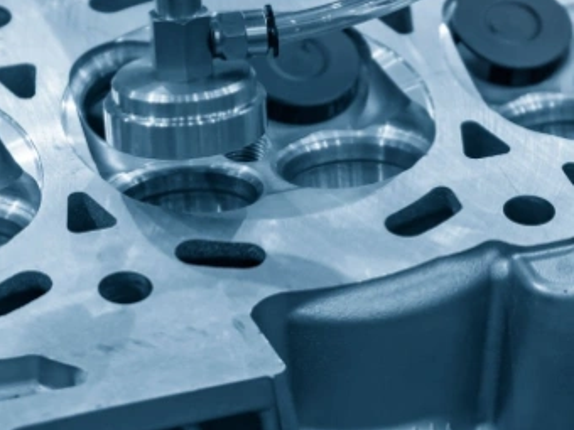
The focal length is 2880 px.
wondering how long the oval cutout @ (220, 253) is Answer: 21mm
